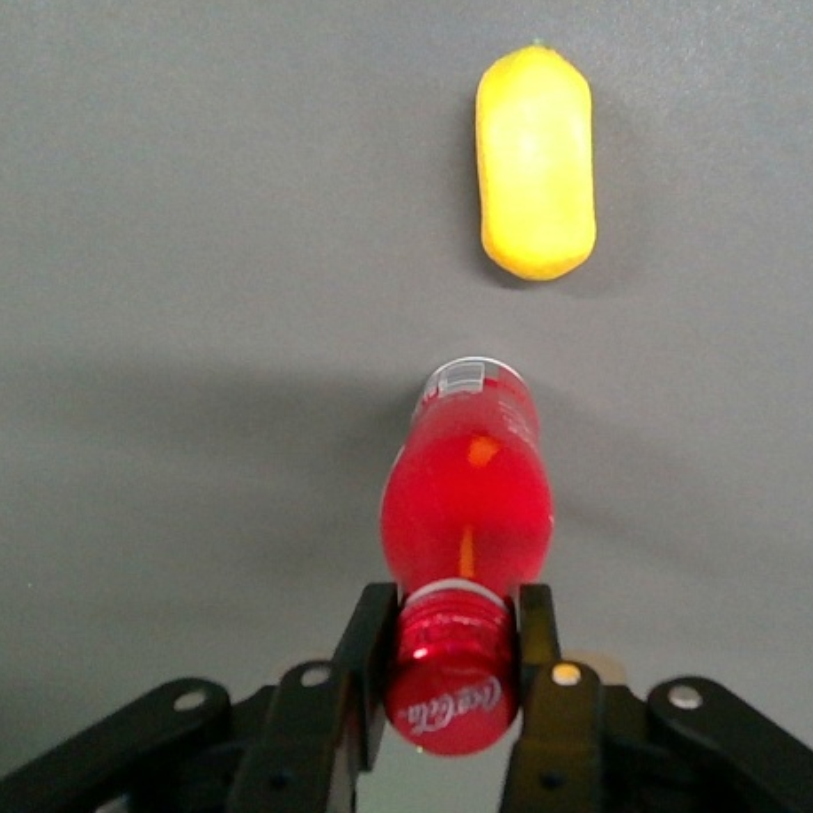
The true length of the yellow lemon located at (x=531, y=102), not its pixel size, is 8 centimeters.
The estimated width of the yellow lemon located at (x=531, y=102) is 4 centimeters.
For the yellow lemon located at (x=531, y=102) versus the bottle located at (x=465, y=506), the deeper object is the yellow lemon.
